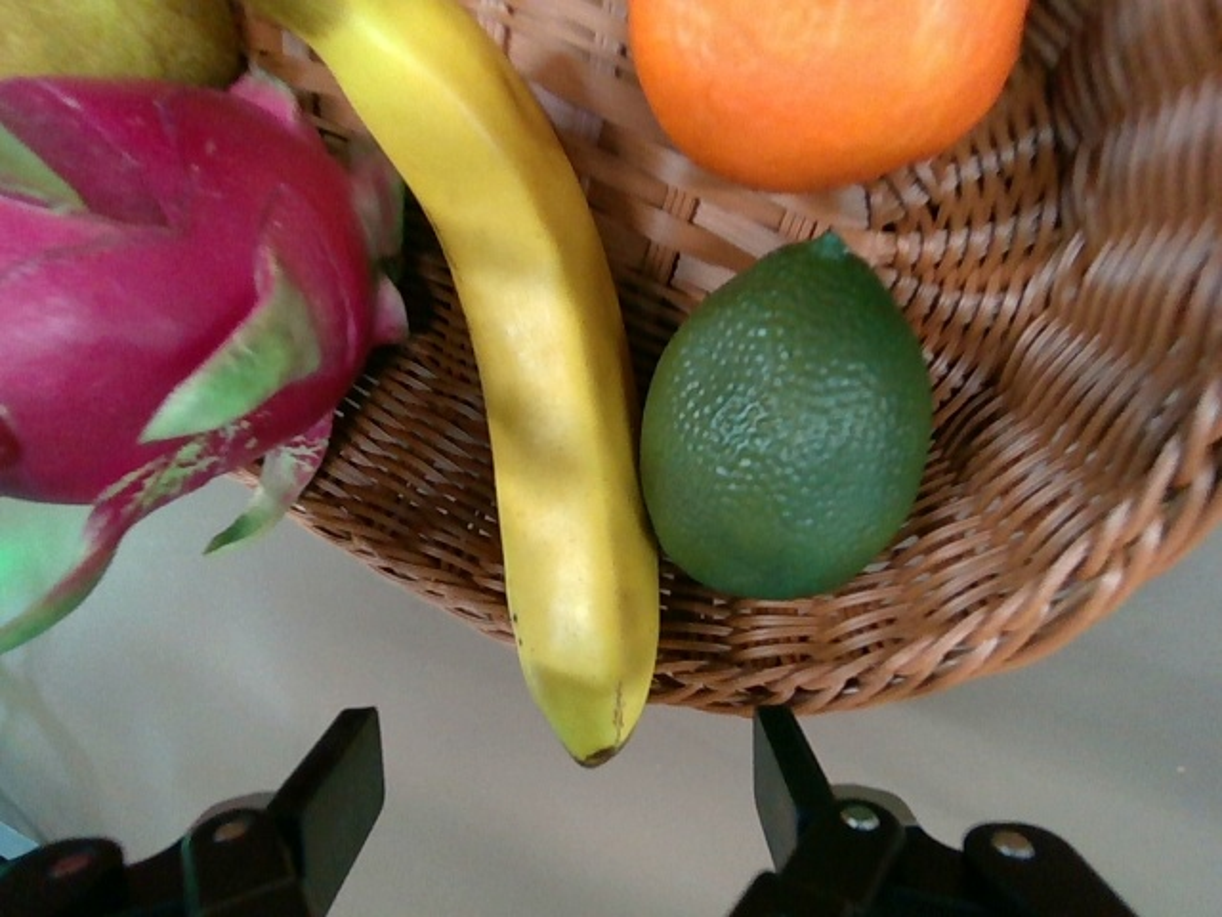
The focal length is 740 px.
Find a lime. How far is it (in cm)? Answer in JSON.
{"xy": [785, 444], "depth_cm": 15.1}
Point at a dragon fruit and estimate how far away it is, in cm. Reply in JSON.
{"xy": [153, 287], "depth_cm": 14.4}
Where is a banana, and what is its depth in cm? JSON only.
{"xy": [545, 383], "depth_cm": 17.8}
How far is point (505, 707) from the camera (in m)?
0.326
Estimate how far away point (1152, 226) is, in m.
0.136
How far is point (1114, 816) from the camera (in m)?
0.240
